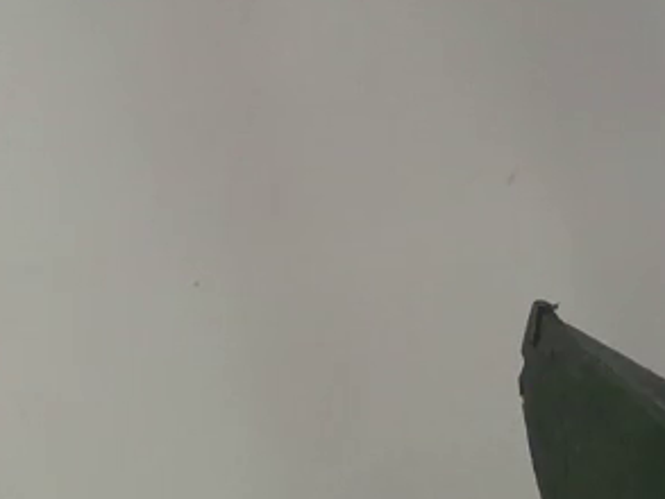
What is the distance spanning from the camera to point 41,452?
479mm

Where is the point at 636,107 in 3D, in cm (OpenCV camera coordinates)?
(15.1, -7.1, 50.1)

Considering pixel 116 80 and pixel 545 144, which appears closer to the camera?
pixel 545 144

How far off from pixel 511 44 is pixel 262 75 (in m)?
0.133

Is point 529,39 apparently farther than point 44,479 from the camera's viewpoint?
Yes

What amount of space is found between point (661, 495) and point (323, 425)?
374mm

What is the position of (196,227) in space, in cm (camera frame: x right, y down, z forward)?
(-7.2, -1.1, 50.7)

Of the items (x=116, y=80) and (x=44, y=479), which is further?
(x=116, y=80)

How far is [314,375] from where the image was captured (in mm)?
476

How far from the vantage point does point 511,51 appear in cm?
51.8

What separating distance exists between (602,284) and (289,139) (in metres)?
0.173

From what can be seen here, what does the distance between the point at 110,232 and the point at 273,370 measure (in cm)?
11.7

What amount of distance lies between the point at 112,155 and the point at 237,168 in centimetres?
7.1

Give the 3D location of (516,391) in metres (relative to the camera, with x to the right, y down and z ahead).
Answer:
(0.084, 0.065, 0.464)

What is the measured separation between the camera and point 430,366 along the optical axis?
472 mm

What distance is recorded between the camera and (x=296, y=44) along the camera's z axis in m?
0.535

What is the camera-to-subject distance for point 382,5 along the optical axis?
0.536 meters

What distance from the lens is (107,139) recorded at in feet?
1.739

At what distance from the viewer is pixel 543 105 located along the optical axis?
1.662 ft

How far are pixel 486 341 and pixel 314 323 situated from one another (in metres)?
0.083

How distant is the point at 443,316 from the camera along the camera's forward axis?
478 millimetres
